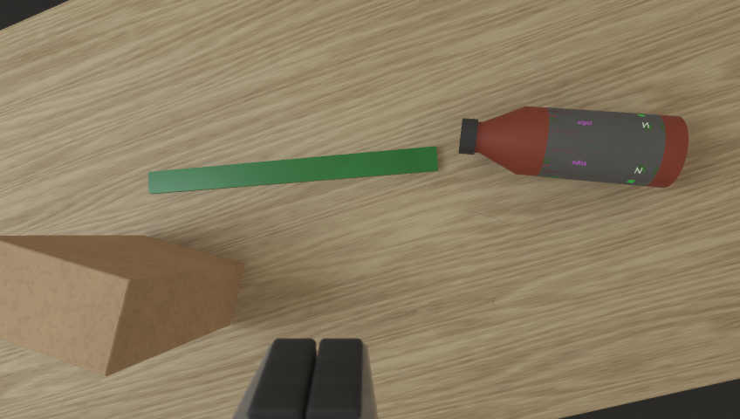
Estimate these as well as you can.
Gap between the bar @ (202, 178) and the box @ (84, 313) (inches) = 1.7
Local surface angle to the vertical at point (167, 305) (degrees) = 0
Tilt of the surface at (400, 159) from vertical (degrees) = 90
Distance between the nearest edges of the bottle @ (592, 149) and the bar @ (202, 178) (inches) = 0.9
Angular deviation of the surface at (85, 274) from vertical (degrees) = 90
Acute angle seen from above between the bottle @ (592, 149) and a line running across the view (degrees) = 7
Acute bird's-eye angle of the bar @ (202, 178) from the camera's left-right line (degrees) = 3
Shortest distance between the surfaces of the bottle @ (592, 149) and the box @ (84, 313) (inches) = 9.0
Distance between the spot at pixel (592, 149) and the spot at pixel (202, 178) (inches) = 13.9
